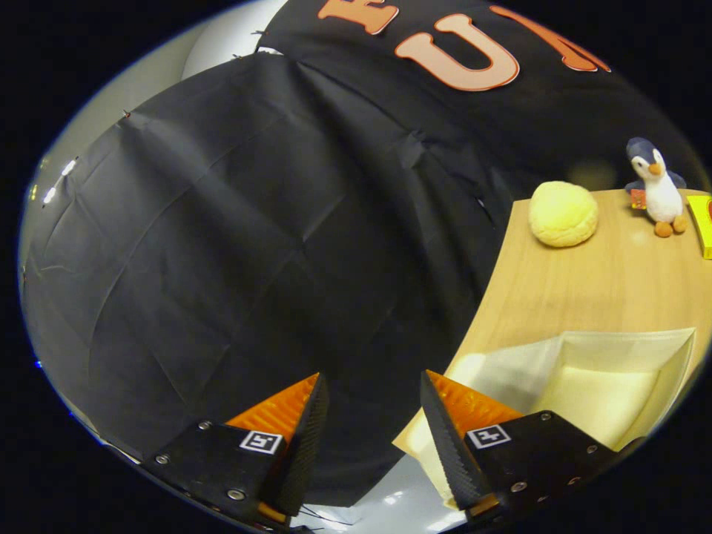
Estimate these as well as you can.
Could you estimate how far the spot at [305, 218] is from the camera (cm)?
Approximately 69.6 cm.

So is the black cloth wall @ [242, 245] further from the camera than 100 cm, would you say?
No.

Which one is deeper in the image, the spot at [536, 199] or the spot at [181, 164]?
The spot at [181, 164].

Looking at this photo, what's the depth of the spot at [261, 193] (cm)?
Approximately 63.9 cm.

